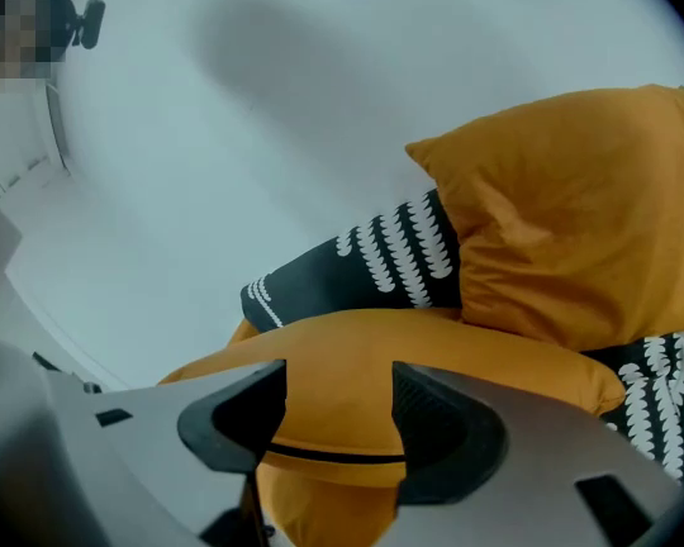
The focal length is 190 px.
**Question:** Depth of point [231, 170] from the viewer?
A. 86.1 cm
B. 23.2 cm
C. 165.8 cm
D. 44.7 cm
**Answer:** D

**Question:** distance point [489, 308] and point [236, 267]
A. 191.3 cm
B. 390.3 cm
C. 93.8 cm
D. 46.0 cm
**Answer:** C

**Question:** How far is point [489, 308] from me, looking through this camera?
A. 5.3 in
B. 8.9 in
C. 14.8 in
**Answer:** B

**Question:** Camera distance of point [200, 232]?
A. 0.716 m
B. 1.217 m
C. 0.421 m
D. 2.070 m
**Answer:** A

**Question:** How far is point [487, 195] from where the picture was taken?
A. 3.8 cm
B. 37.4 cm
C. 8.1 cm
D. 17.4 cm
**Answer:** D

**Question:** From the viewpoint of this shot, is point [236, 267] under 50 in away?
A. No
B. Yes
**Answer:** B

